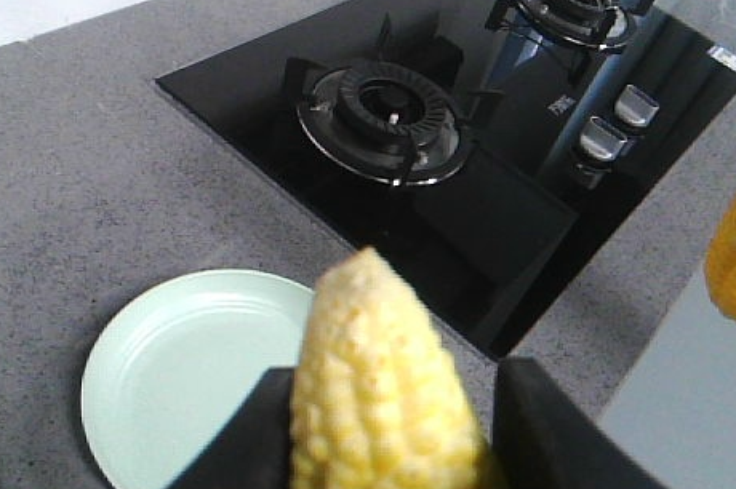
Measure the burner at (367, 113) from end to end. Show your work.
True span: about 16.2 cm
Opposite edges: (312, 86), (463, 161)
Span in the image = sqrt((463 - 312)^2 + (161 - 86)^2) = 169 px
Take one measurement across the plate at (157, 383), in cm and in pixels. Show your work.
True span: about 17.1 cm
Opposite edges: (91, 448), (271, 275)
Span in the image = sqrt((271 - 91)^2 + (448 - 275)^2) = 250 px
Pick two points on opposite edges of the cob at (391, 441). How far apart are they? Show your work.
True span: about 2.3 cm
Opposite edges: (292, 441), (485, 441)
Span in the image = 485 - 292 = 193 px
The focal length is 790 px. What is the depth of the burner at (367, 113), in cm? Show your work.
Depth = focal length * true span / span in the image = 790 * 16.2 / 169 = 75.7 cm
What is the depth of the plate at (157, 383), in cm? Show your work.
Depth = focal length * true span / span in the image = 790 * 17.1 / 250 = 54.0 cm
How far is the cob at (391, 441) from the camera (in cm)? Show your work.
Depth = focal length * true span / span in the image = 790 * 2.3 / 193 = 9.4 cm
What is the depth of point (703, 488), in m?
1.649
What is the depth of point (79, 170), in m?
0.634
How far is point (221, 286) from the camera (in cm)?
57.3
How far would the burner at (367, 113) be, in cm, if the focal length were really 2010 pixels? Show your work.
Depth = focal length * true span / span in the image = 2010 * 16.2 / 169 = 192.7 cm
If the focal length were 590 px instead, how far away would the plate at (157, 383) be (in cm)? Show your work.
Depth = focal length * true span / span in the image = 590 * 17.1 / 250 = 40.4 cm
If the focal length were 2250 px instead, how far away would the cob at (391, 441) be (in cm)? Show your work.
Depth = focal length * true span / span in the image = 2250 * 2.3 / 193 = 26.8 cm
